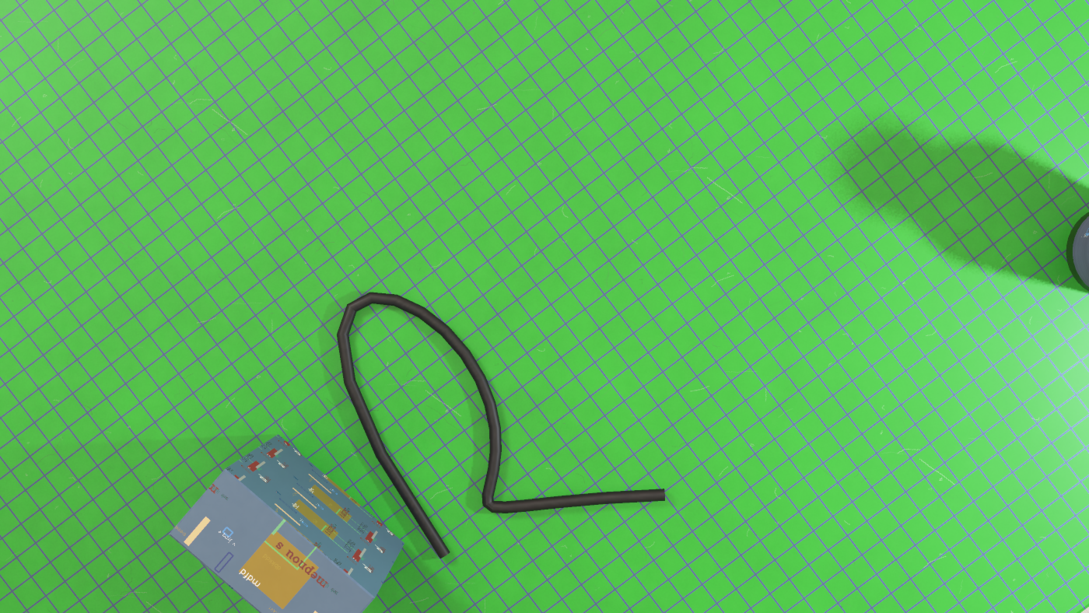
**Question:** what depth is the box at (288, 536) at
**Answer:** about 96.8 cm

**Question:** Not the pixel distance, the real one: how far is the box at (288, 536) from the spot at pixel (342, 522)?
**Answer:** about 10.0 cm

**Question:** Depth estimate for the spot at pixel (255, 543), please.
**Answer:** about 96.9 cm

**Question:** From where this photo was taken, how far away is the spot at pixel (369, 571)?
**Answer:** about 101.2 cm

